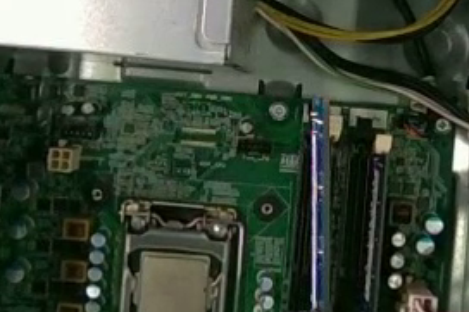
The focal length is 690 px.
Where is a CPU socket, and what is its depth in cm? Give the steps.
Pixel: (176, 273)
Opposite edges: (123, 277), (226, 285)
Size in pixels = sqrt((226 - 123)**2 + (285 - 277)**2) = 103 px
True size ~ 4.4 cm
Depth = focal length * true size / size in pixels = 690 * 4.4 / 103 = 29.5 cm
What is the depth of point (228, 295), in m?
0.29
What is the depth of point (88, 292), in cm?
29.0
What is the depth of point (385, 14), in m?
0.31
